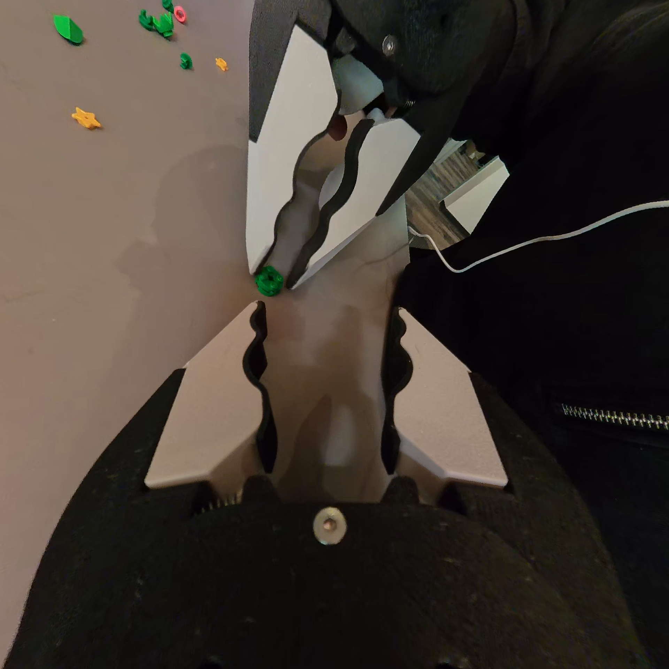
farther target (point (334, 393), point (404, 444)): point (334, 393)
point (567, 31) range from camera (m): 0.229
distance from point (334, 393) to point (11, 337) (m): 0.141
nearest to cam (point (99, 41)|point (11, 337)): point (11, 337)
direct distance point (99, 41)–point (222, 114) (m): 0.070
